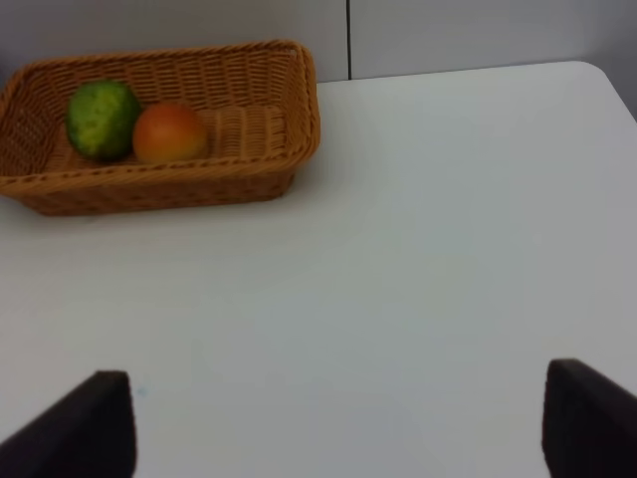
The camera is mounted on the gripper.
The citrus fruit at (103, 119) is located forty-five centimetres from the end effector's fingertips.
I need to move sideways to line up with the peach at (169, 132), and the move is thirteen centimetres to the left.
The distance from the camera to the tan basket at (249, 179) is forty-nine centimetres.
